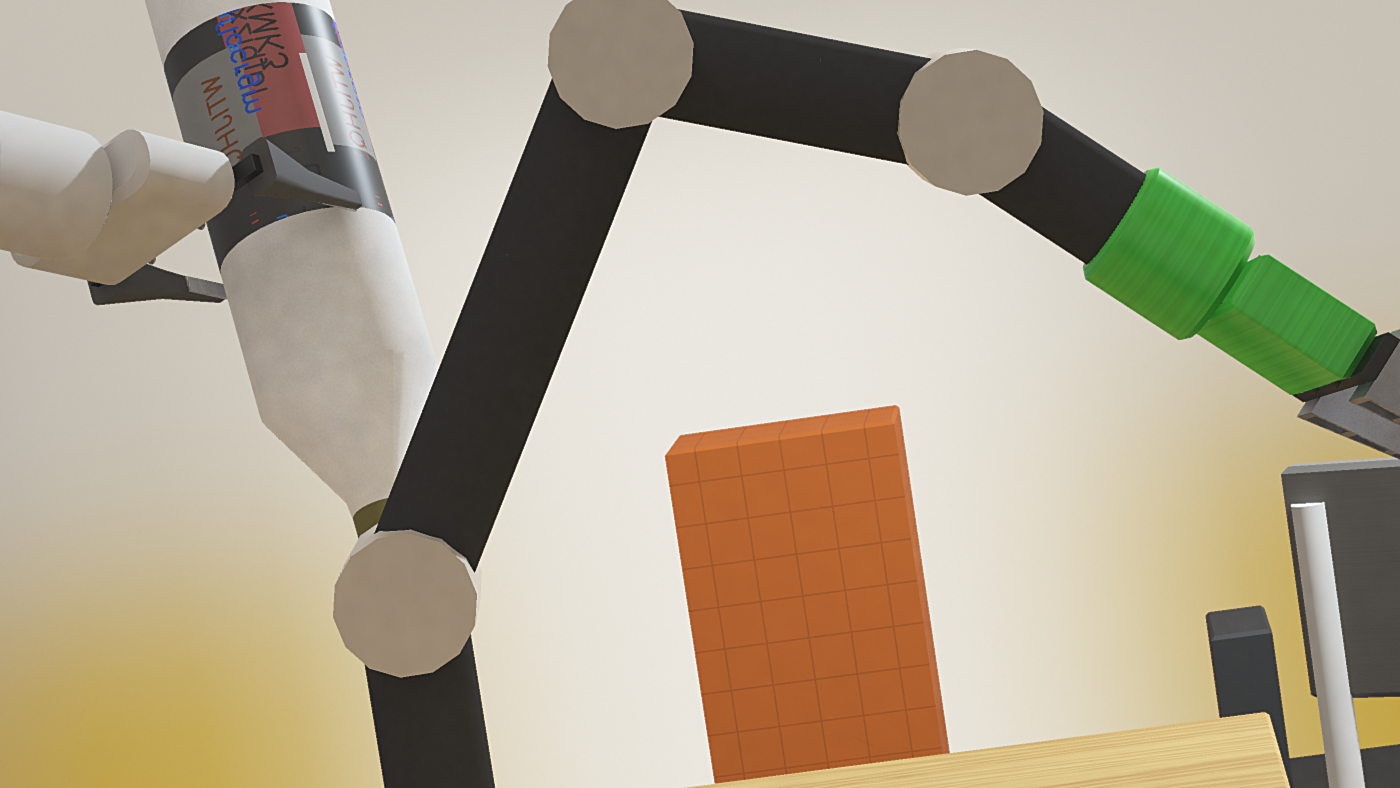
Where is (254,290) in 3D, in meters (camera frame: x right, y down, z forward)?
(-0.211, -0.049, 1.860)

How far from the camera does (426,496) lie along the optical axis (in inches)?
59.01

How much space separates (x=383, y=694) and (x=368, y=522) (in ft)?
1.083

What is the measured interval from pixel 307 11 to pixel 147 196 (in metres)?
0.189

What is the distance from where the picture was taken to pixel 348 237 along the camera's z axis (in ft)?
6.108

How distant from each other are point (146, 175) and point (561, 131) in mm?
332

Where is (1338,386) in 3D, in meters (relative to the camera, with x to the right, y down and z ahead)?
(0.246, -0.003, 1.515)

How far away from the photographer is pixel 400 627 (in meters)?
1.493

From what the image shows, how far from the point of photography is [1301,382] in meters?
1.530

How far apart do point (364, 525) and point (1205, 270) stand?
1.635 ft

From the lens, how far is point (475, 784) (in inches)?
59.65

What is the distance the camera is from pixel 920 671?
15.203ft

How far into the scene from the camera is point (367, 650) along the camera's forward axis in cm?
149.4

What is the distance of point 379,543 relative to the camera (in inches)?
58.65

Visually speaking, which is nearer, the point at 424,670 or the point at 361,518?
the point at 424,670

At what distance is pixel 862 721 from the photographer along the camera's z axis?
4647 millimetres

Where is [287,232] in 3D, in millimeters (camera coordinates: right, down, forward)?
(-195, -76, 1859)

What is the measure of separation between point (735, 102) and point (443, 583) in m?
0.213

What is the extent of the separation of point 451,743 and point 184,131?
0.507m
